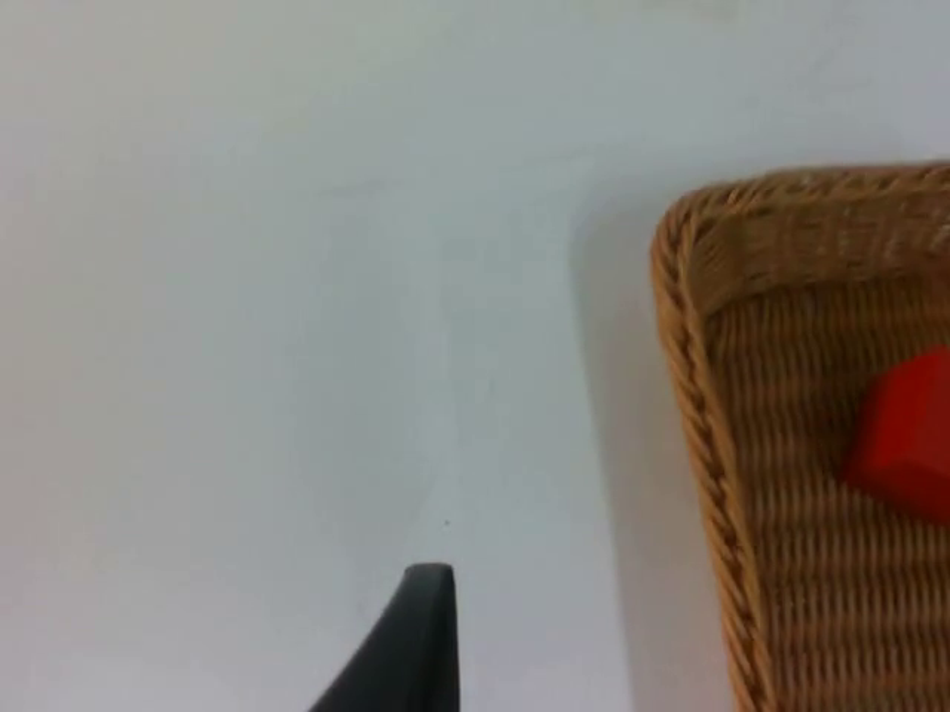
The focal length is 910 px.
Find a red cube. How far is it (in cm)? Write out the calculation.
Position in the image: (898, 460)
Opposite edges: (896, 367), (896, 506)
Size in the image = 506 − 367 = 139 px
True size ≈ 5.8 cm
Depth = focal length × true size ÷ size in the image = 910 × 5.8 ÷ 139 = 38.0 cm
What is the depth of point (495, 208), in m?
0.428
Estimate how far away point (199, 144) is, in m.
0.418
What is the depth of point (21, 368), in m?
0.378
